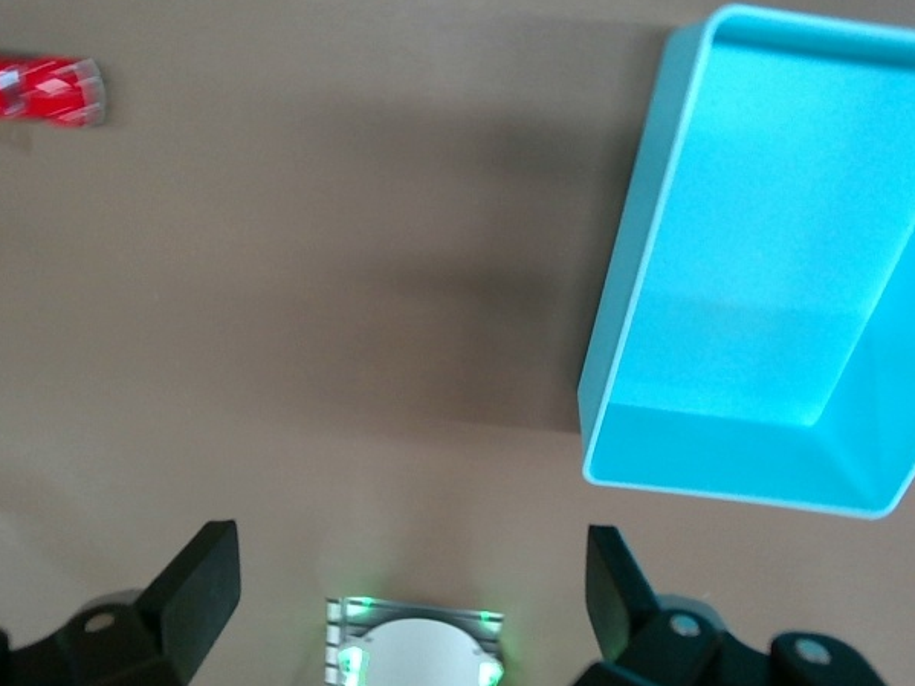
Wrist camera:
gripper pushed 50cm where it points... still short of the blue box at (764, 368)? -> No
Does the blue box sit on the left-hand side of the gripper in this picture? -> No
